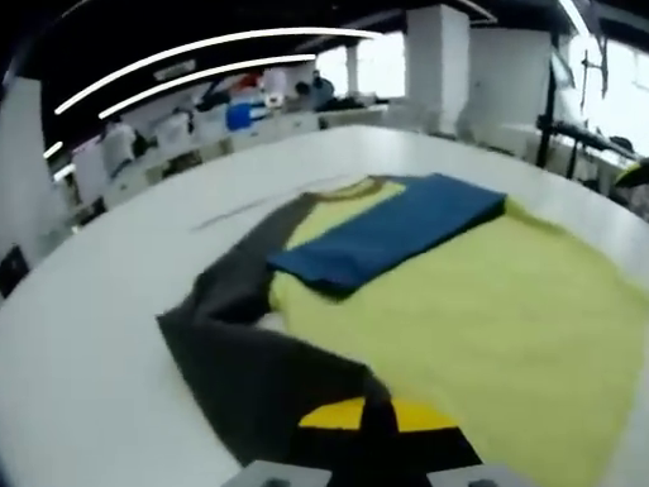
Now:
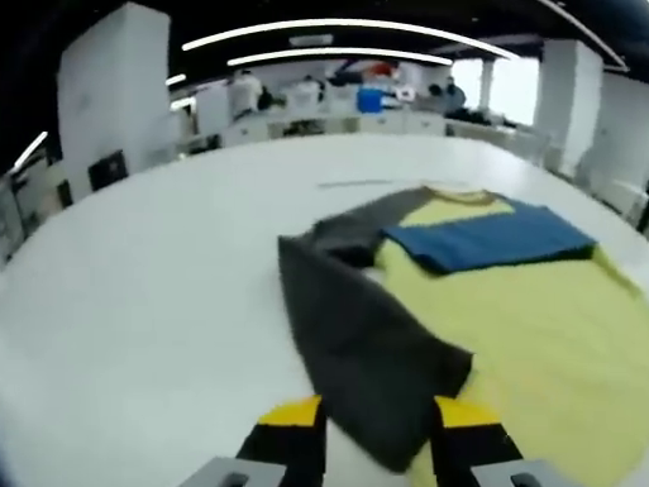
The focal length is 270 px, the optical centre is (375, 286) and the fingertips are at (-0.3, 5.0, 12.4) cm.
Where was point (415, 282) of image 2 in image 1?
[321, 313]
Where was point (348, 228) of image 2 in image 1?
[230, 274]
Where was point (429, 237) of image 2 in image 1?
[322, 252]
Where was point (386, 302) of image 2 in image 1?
[292, 352]
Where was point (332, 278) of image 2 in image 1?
[224, 346]
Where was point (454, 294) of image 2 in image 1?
[368, 310]
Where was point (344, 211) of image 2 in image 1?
[226, 252]
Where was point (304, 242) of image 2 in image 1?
[185, 312]
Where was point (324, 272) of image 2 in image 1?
[214, 342]
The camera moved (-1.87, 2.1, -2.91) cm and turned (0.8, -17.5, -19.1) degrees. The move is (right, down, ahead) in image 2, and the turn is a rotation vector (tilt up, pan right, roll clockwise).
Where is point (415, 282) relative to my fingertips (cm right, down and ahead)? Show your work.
In image 1: (321, 313)
Lens distortion: small
Corrected for the turn = (321, 313) rotated by (-0.8, 17.5, 19.1) degrees = (396, 311)
Shift in y = 311 - 282 = 29 px
Pixels from centre = 311 - 286 = 25 px
Depth = (focal length · move down - pixels from centre · move ahead) / shift = (270 · 2.1 - 25 · (-2.91)) / 29 = (567 - (-72.75)) / 29 = 639.75 / 29 = 22.1 cm
Right of the camera = (x - centre x) · depth / focal length = (415 - 375) · 22.1 / 270 = 3.3 cm
Down from the camera = (y - centre y) · depth / focal length = (282 - 286) · 22.1 / 270 = -0.3 cm
From the fingertips = (right, down, depth) - fingertips = (3.3, -0.3, 22.1) - (-0.3, 5.0, 12.4) = (3.6, -5.3, 9.7) cm
Between the fingers? no
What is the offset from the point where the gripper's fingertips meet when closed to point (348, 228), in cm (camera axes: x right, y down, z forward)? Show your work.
In image 1: (230, 274)
Lens distortion: too large to triangulate
Depth by eye ≈ 27.1 cm
Right of the camera ≈ -2.8 cm
Down from the camera ≈ -6.0 cm
From the fingertips = (right, down, depth) - fingertips = (-2.8, -6.0, 27.1) - (-0.3, 5.0, 12.4) = (-2.5, -11.0, 14.7) cm
Between the fingers? no
